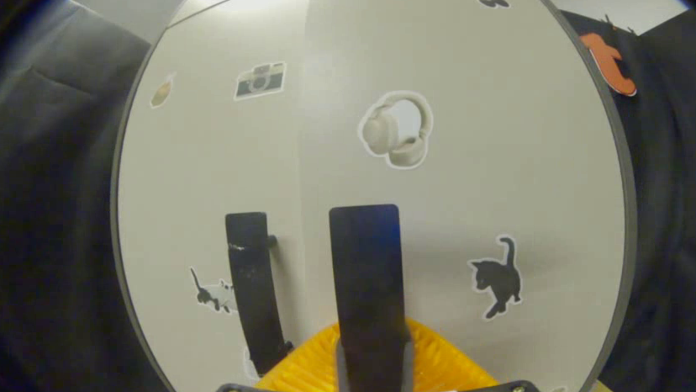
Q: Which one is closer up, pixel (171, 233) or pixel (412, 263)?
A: Pixel (412, 263), I think.
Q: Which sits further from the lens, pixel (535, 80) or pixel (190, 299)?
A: It's pixel (190, 299).
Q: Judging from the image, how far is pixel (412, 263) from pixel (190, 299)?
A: Somewhere around 20.5cm.
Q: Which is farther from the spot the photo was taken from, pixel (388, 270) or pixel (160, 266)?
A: It would be pixel (160, 266).
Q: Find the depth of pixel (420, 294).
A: Around 15.7cm.
